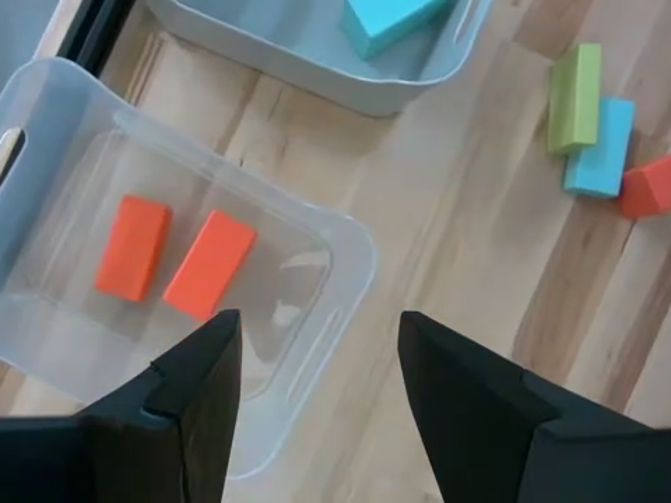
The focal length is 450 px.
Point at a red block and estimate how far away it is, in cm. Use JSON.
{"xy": [661, 183], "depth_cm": 27.1}
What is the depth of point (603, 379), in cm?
29.9
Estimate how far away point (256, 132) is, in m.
0.29
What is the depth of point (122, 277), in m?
0.27
